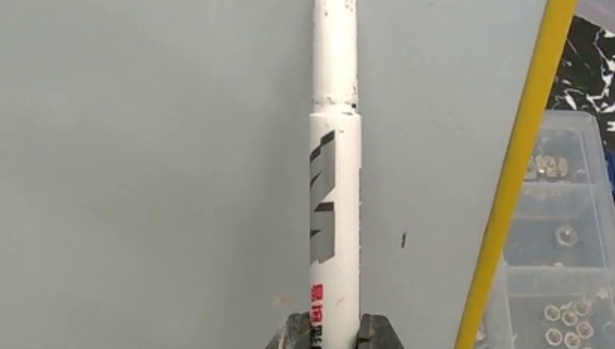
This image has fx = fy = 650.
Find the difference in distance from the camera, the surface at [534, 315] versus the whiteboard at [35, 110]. 16.2 cm.
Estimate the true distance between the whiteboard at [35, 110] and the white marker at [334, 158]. 7.0 cm.
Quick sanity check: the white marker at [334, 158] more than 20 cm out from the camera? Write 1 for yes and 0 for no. 0
